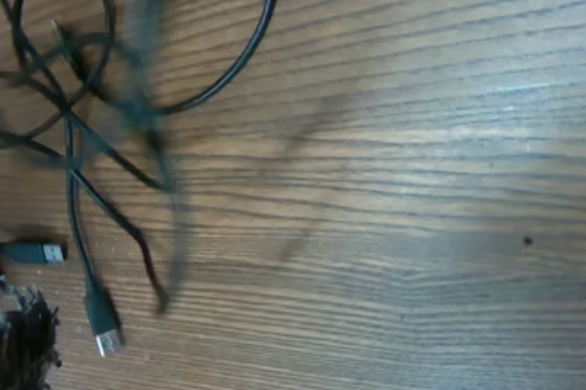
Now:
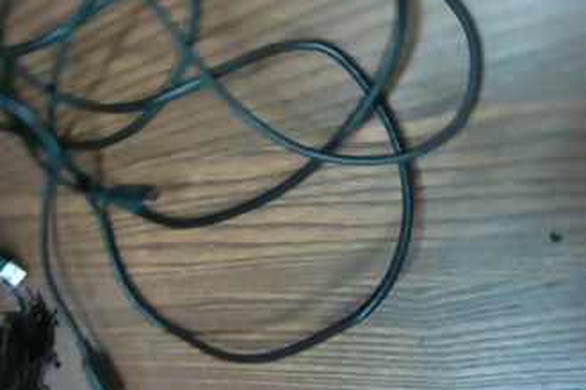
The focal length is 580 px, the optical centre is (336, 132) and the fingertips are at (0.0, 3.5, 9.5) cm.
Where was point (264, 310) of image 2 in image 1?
[267, 276]
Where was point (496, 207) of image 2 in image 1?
[483, 209]
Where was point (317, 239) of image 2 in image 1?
[329, 218]
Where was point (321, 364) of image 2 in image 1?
[309, 330]
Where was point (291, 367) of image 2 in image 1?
[282, 330]
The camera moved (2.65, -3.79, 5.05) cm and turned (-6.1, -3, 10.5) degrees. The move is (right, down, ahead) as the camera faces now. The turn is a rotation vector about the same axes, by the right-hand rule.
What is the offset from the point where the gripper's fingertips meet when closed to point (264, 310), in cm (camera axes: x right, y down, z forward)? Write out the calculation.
In image 1: (267, 276)
Lens distortion: small
Without the rotation = (267, 276) rotated by (6.1, 3, -10.5) degrees = (320, 219)
Parallax in y = 219 − 310 = -91 px
Pixels from centre = 219 − 132 = 87 px
Depth = (focal length × move down − pixels from centre × move ahead) ÷ parallax = (580 × (-3.79) − 87 × 5.05) ÷ (-91) = (-2198.2 − 439.35) ÷ (-91) = -2637.55 ÷ (-91) = 29.0 cm
Right of the camera = (x − centre x) × depth ÷ focal length = (264 − 336) × 29.0 ÷ 580 = -3.6 cm
Down from the camera = (y − centre y) × depth ÷ focal length = (310 − 132) × 29.0 ÷ 580 = 8.9 cm
From the fingertips = (right, down, depth) − fingertips = (-3.6, 8.9, 29.0) − (0.0, 3.5, 9.5) = (-3.6, 5.4, 19.5) cm
Between the fingers? no
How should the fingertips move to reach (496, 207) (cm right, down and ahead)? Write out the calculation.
In image 1: (483, 209)
Lens distortion: small
Without the rotation = (483, 209) rotated by (6.1, 3, -10.5) degrees = (521, 117)
Parallax in y = 117 − 207 = -90 px
Pixels from centre = 117 − 132 = -15 px
Depth = (focal length × move down − pixels from centre × move ahead) ÷ parallax = (580 × (-3.79) − (-15) × 5.05) ÷ (-90) = (-2198.2 − (-75.75)) ÷ (-90) = -2122.45 ÷ (-90) = 23.6 cm
Right of the camera = (x − centre x) × depth ÷ focal length = (496 − 336) × 23.6 ÷ 580 = 6.5 cm
Down from the camera = (y − centre y) × depth ÷ focal length = (207 − 132) × 23.6 ÷ 580 = 3.1 cm
From the fingertips = (right, down, depth) − fingertips = (6.5, 3.1, 23.6) − (0.0, 3.5, 9.5) = (6.5, -0.4, 14.1) cm
Between the fingers? no
